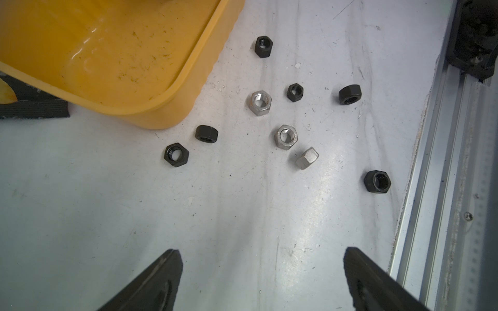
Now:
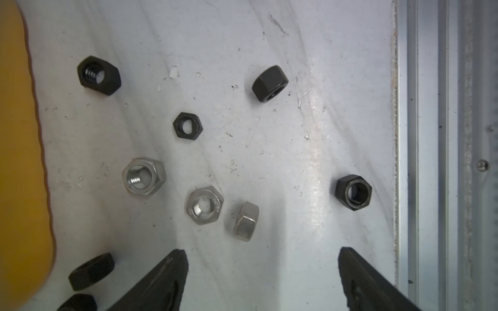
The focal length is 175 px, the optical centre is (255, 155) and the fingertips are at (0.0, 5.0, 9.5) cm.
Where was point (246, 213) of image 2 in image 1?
[307, 155]
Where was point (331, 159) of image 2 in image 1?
[367, 157]
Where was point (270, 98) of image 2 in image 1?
[344, 104]
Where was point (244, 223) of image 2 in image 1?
[303, 160]
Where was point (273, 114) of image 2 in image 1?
[342, 113]
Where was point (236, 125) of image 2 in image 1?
[319, 107]
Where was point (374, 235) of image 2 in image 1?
[381, 223]
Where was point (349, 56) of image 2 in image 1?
[396, 108]
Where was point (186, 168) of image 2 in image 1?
[281, 114]
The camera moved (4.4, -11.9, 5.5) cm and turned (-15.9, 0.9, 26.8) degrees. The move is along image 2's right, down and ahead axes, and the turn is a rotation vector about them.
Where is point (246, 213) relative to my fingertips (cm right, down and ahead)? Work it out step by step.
In image 1: (307, 155)
Lens distortion: small
With the camera's turn undone = (307, 155) rotated by (15.9, -0.9, -26.8) degrees = (290, 82)
Parallax in y = 82 - 213 = -131 px
Pixels from centre = 82 - 155 = -73 px
Depth = (focal length · move down - pixels from centre · move ahead) / parallax = (175 · (-11.9) - (-73) · 5.5) / (-131) = (-2082.5 - (-401.5)) / (-131) = -1681 / (-131) = 12.8 cm
Right of the camera ≈ -0.6 cm
Down from the camera ≈ 4.0 cm
Offset = (right, down, depth) - fingertips = (-0.6, 4.0, 12.8) - (0.0, 5.0, 9.5) = (-0.6, -1.0, 3.3) cm
Would closing now pinch that exact spot? no
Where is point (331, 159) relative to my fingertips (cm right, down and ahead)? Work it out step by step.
In image 1: (367, 157)
Lens distortion: small
With the camera's turn undone = (367, 157) rotated by (15.9, -0.9, -26.8) degrees = (348, 54)
Parallax in y = 54 - 159 = -105 px
Pixels from centre = 54 - 155 = -101 px
Depth = (focal length · move down - pixels from centre · move ahead) / parallax = (175 · (-11.9) - (-101) · 5.5) / (-105) = (-2082.5 - (-555.5)) / (-105) = -1527 / (-105) = 14.5 cm
Right of the camera = (x - centre x) · depth / focal length = (331 - 255) · 14.5 / 175 = 6.3 cm
Down from the camera = (y - centre y) · depth / focal length = (159 - 155) · 14.5 / 175 = 0.3 cm
Offset = (right, down, depth) - fingertips = (6.3, 0.3, 14.5) - (0.0, 5.0, 9.5) = (6.3, -4.7, 5.0) cm
Would closing now pinch that exact spot? no
